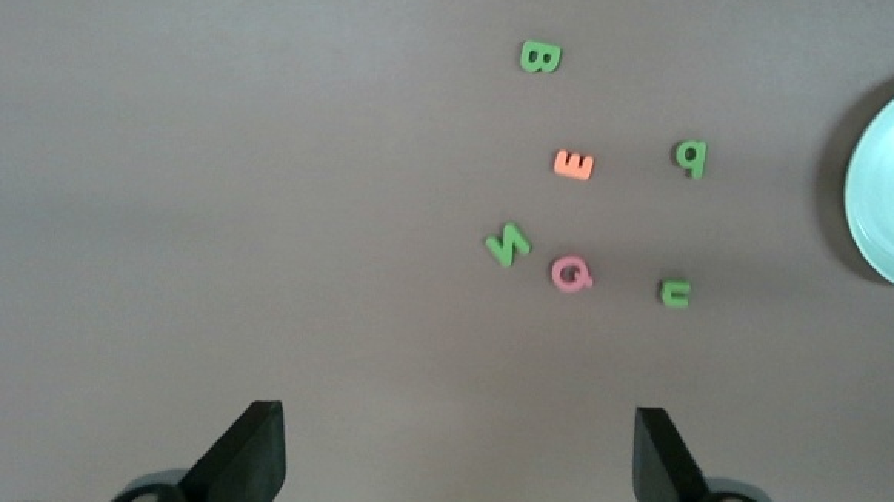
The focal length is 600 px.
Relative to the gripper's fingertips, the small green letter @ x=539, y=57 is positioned 45 millimeters right, 160 millimeters up and 352 millimeters forward.
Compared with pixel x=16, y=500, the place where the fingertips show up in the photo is higher.
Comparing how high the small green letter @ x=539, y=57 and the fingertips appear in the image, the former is higher.
